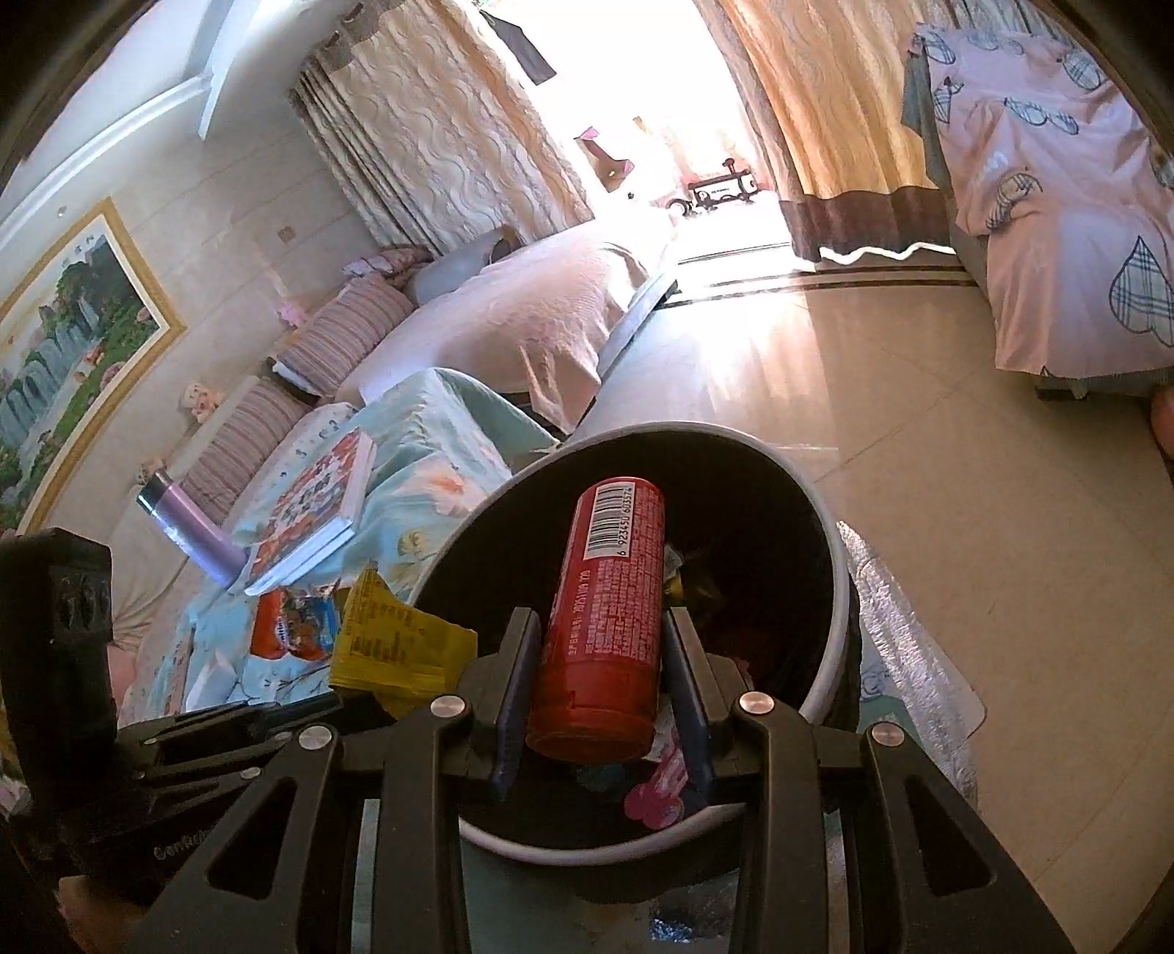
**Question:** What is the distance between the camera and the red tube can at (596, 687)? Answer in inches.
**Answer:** 3.8

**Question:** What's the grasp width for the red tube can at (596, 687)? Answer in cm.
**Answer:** 2.9

